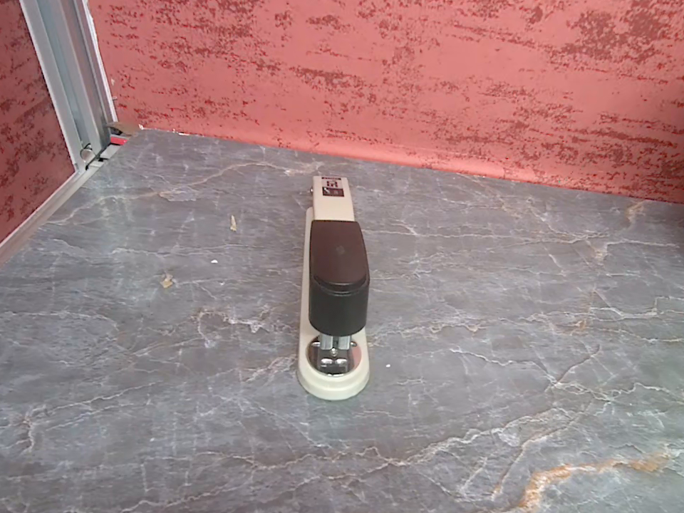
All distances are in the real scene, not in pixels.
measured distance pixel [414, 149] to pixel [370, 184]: 3.1 in.
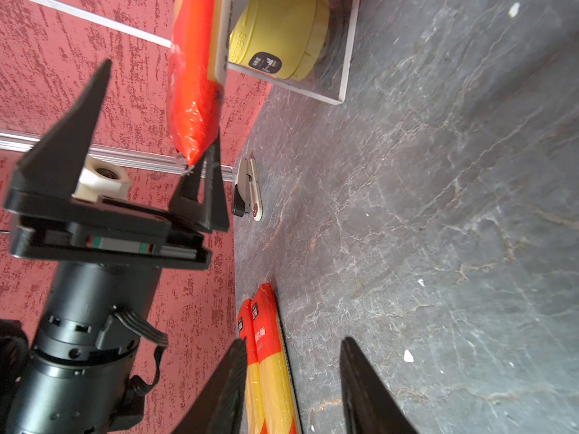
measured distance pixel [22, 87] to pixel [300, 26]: 23.2 in.
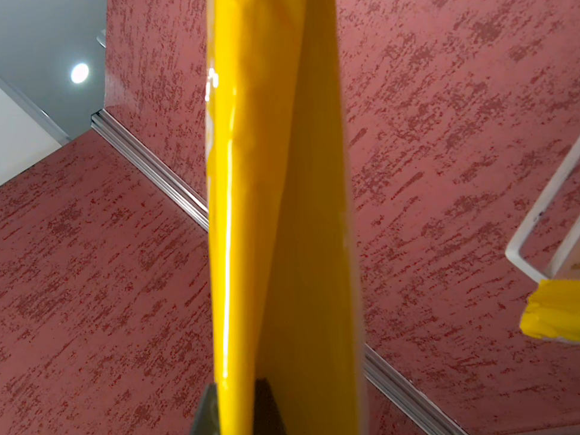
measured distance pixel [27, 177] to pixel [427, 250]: 28.3 in.
